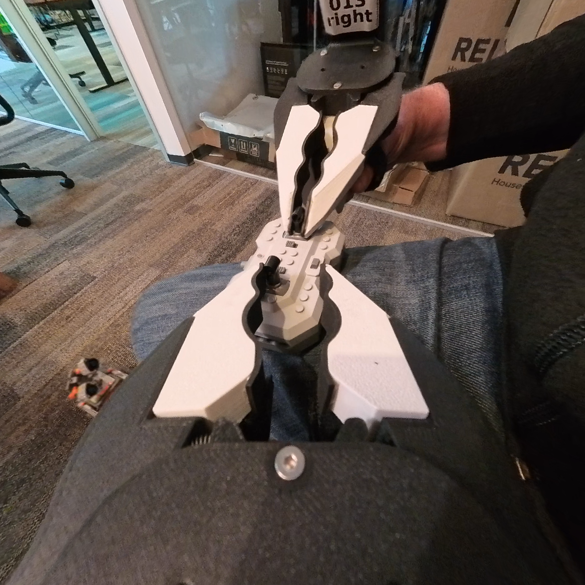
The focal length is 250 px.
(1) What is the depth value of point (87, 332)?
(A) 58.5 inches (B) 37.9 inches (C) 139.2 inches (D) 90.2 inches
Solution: B
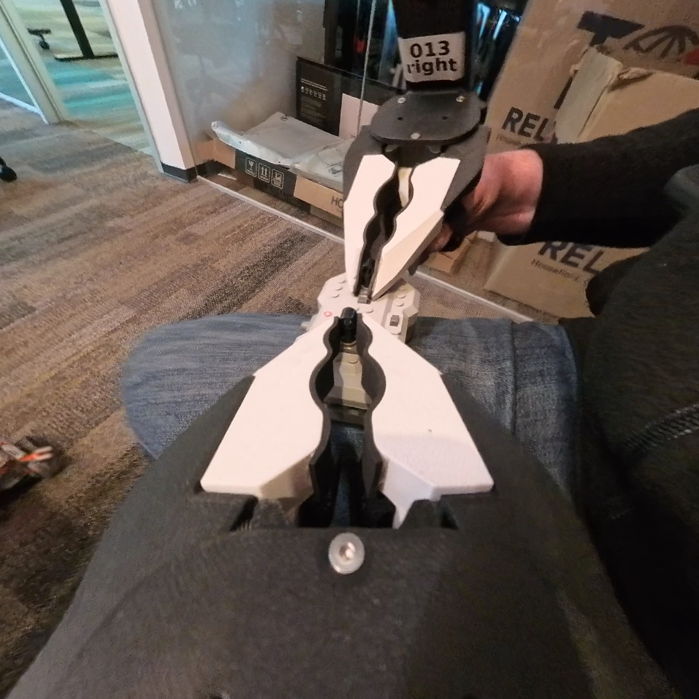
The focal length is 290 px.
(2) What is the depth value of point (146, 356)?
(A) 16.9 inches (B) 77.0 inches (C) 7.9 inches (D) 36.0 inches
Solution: C
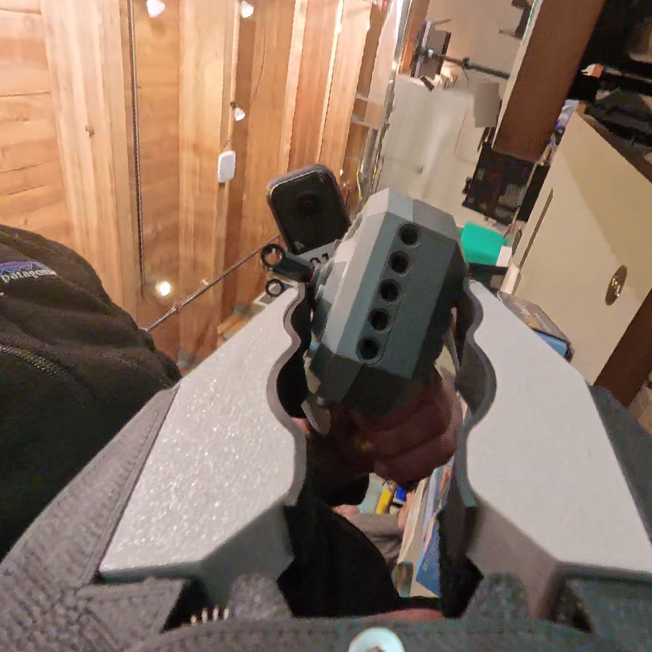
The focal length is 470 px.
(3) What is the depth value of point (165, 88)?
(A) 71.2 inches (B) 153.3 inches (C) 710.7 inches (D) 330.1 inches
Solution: B
